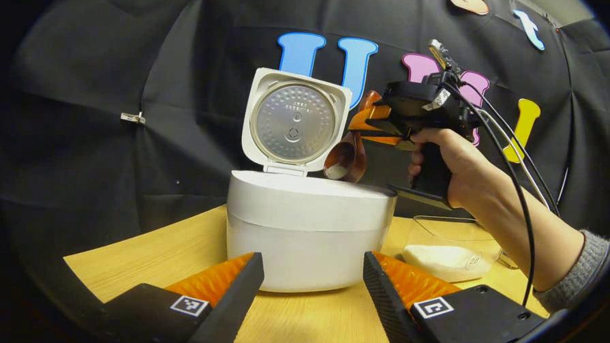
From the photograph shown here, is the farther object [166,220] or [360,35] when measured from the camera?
[166,220]

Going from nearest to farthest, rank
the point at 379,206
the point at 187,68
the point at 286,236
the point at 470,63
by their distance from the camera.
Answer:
the point at 286,236 < the point at 379,206 < the point at 470,63 < the point at 187,68

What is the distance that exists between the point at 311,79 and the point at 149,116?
0.590 metres

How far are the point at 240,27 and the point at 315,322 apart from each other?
912mm

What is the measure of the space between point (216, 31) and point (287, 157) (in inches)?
24.75

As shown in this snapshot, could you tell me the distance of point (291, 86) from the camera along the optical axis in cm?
44.2

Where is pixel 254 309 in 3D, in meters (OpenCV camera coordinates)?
(-0.064, 0.195, 0.215)

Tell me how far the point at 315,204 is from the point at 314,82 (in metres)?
0.332

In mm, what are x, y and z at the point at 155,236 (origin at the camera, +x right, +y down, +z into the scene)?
(-275, 140, 319)

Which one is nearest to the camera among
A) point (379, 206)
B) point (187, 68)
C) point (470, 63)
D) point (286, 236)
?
point (286, 236)

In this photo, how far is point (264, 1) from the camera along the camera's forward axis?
56.1cm

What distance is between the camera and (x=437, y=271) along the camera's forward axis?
295mm

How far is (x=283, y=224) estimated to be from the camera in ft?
0.733

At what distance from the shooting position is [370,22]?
546 millimetres

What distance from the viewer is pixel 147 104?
590 millimetres

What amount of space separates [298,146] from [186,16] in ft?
2.611

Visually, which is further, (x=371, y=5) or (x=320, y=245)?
(x=371, y=5)

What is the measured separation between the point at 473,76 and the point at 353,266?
2.534ft

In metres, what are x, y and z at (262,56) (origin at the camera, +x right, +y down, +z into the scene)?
(-0.148, -0.429, 0.621)

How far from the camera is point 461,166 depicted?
0.194m

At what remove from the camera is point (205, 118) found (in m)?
0.714

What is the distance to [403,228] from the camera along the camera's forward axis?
66.2cm

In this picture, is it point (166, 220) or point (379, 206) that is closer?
point (379, 206)
